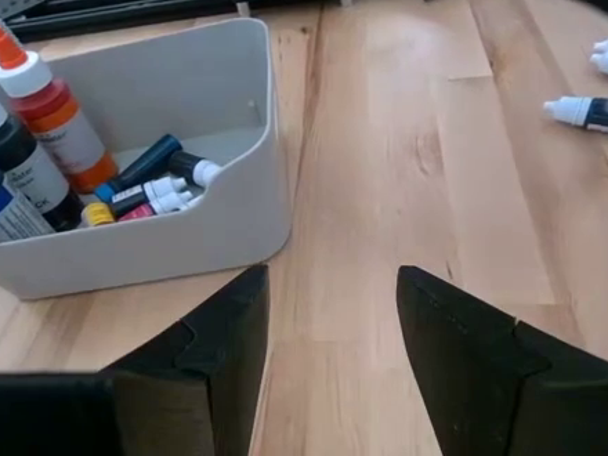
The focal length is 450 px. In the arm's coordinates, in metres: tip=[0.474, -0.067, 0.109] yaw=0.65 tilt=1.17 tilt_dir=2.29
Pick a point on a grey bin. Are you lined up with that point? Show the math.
Grey bin: pixel (126, 257)
Spot straight below the gripper: (361, 447)
Gap right in the picture ≈ -0.112 m
Gap up in the picture ≈ 0.086 m
Picture right, in the arm's axes = (cos(yaw), sin(yaw)) = (cos(0.65), sin(0.65)) = (0.796, 0.605)
Picture up, in the arm's axes = (-sin(yaw), cos(yaw)) = (-0.605, 0.796)
Move = gap right × picture right + gap up × picture up = -0.112 × (0.796, 0.605) + 0.086 × (-0.605, 0.796) = (-0.141, 0.001) m
New position = tip + move = (0.474, -0.067) + (-0.141, 0.001) = (0.333, -0.066) m
Distance to move = √((-0.141)² + 0.001²) = 0.141 m
Lined up (within 0.02 m)? 0.141 ≥ 0.02, so no
